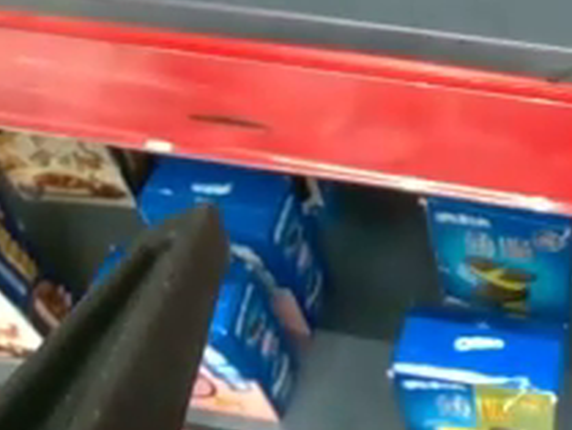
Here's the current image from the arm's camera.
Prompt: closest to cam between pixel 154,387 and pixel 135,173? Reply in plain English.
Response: Pixel 154,387 and pixel 135,173 differ in depth, and the closer of them is pixel 154,387.

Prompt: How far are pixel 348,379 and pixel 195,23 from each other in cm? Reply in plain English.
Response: The segment joining pixel 348,379 and pixel 195,23 has a length of 41.0 centimetres.

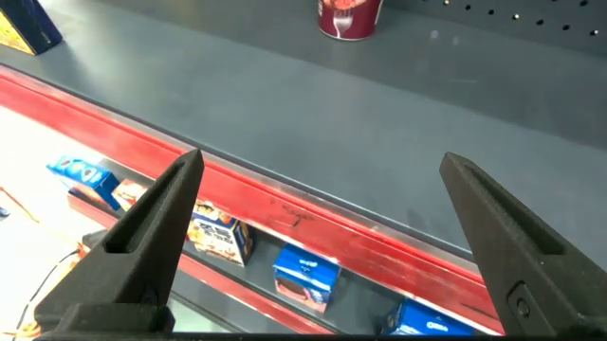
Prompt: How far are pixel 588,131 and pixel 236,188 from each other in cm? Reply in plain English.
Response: The segment joining pixel 588,131 and pixel 236,188 has a length of 35.3 centimetres.

